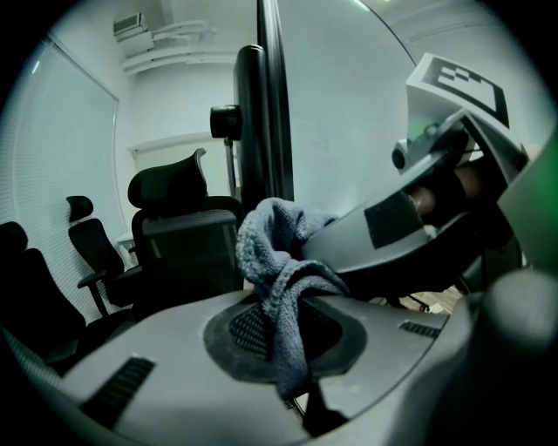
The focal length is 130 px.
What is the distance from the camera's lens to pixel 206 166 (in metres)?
1.326

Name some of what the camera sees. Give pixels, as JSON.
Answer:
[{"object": "cloth", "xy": [283, 271]}]

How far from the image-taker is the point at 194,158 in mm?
256

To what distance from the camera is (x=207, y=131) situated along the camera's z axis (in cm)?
122.9
